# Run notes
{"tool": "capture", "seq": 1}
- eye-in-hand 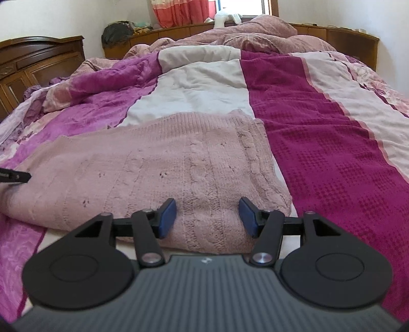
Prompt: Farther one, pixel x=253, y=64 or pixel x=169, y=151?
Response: pixel x=253, y=64

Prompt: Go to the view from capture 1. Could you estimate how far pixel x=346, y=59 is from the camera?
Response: roughly 59 cm

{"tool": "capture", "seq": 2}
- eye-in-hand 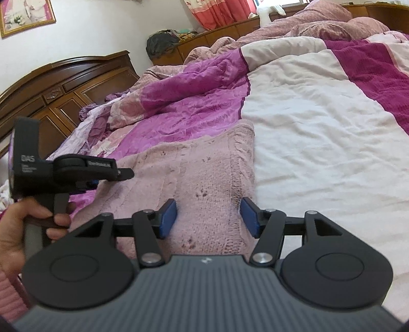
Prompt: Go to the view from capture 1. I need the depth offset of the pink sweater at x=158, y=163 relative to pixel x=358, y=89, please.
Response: roughly -14 cm

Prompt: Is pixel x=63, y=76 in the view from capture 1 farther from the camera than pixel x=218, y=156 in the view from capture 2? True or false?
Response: true

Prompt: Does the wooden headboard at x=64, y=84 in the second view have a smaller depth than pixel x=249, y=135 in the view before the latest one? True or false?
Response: false

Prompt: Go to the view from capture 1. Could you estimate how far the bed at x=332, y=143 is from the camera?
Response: roughly 22 cm

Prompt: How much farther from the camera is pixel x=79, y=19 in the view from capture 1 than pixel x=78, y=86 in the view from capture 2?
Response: 18 cm

